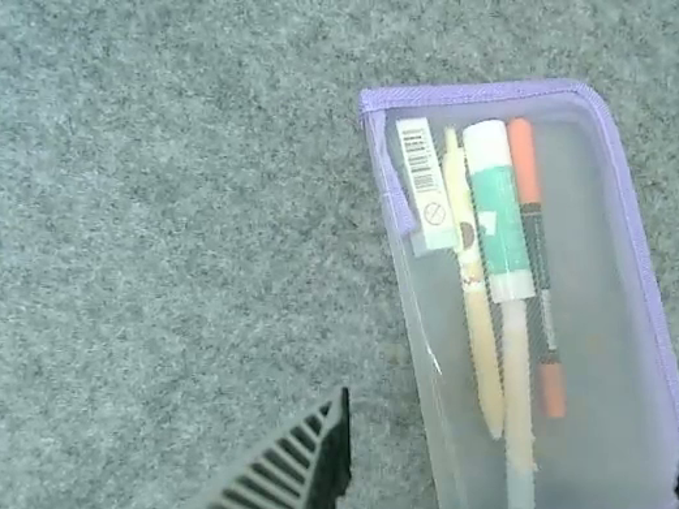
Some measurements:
Please tell me the depth of the green-and-white pen as seen from the camera. Give it in m. Number only.

0.274

is the white label strip thinner than 0.028m across
(Y/N)

Y

What's the end-to-end length of the white label strip? Give it in m. Number only.

0.061

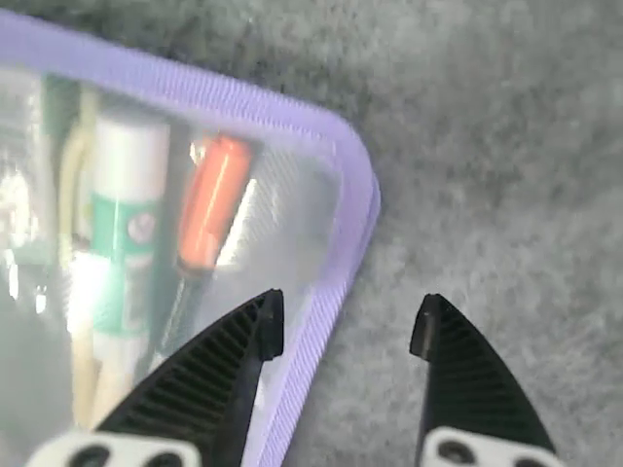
Please tell me the depth of the pouch as seen from the camera. Give it in m. Number only.

0.158

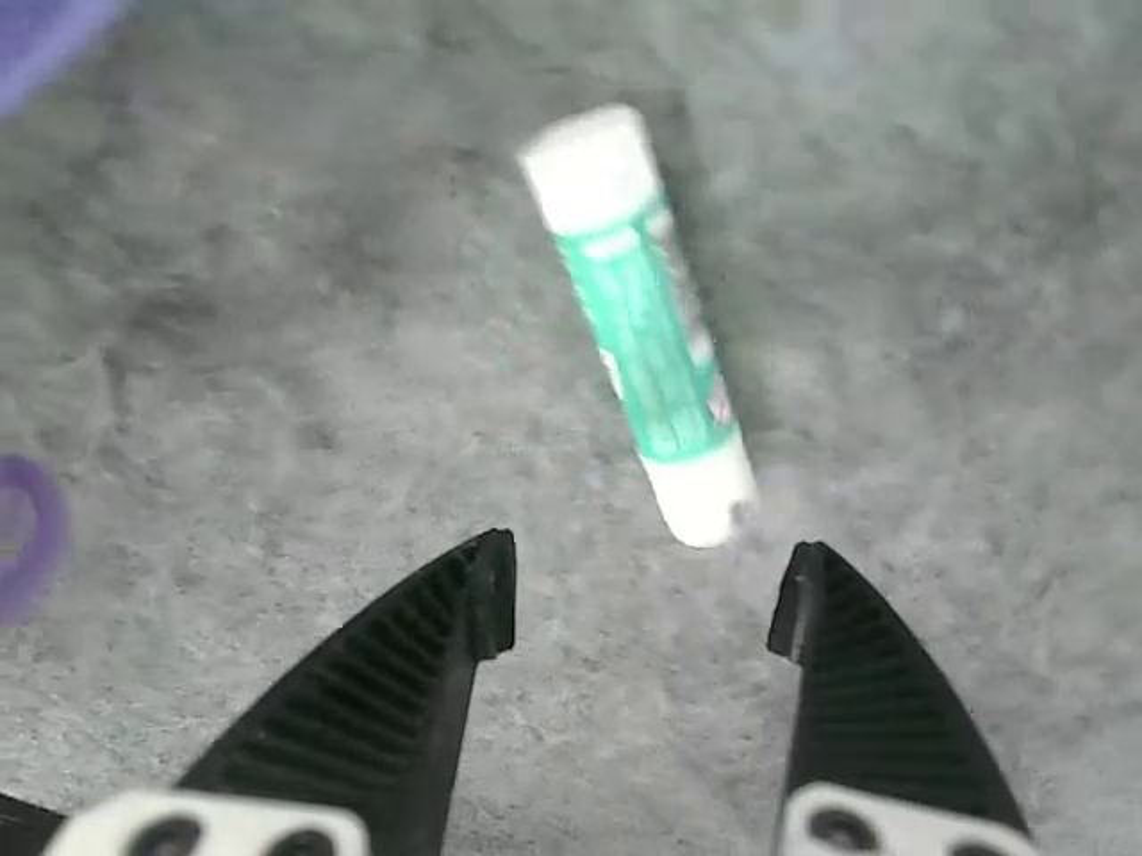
Please tell me the depth of the green-and-white tube as seen from the camera. Give it in m. Number only.

0.145

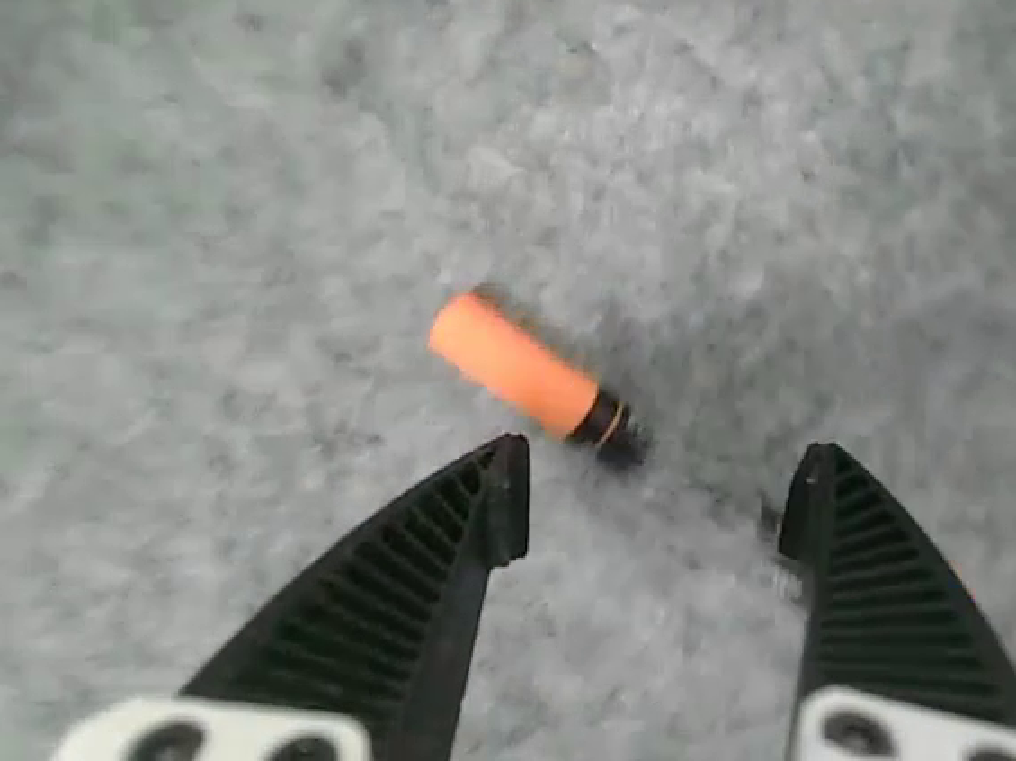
Please tell me the depth of the orange stick as seen from the camera. Give it in m. Number only.

0.125

